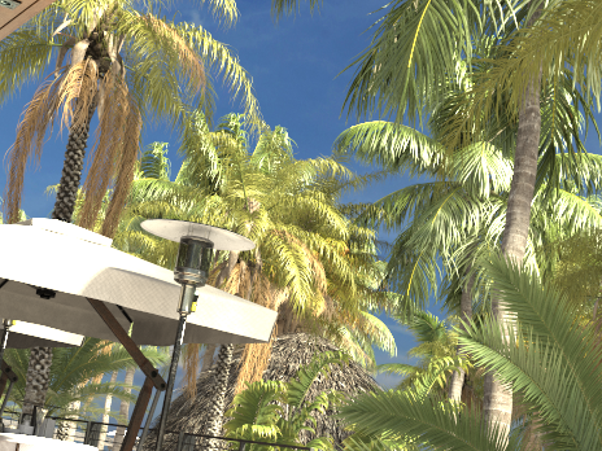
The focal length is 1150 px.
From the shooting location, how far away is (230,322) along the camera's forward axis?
7541 millimetres

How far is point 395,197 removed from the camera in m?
33.0

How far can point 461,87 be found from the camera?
3203cm

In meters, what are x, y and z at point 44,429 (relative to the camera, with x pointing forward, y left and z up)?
(7.87, 1.76, -1.41)

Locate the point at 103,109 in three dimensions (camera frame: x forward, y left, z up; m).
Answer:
(22.14, 3.74, 2.18)

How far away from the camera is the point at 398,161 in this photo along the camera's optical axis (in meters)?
33.3

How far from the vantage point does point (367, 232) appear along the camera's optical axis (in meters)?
33.7

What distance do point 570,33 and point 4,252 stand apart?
6.08 meters

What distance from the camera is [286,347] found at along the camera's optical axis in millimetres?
27154

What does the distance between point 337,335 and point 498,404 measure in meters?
22.4

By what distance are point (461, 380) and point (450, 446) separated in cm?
2402

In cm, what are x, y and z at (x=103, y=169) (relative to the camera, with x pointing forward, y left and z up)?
(2122, 360, 101)

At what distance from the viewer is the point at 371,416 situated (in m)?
8.25

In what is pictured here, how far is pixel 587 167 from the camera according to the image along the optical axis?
106 ft

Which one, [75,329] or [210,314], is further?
[75,329]

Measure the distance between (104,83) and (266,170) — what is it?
68.5ft

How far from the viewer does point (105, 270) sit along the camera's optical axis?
7117mm

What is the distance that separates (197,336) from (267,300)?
1554 cm

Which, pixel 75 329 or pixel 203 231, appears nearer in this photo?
pixel 203 231

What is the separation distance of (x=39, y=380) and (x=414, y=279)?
13.0m
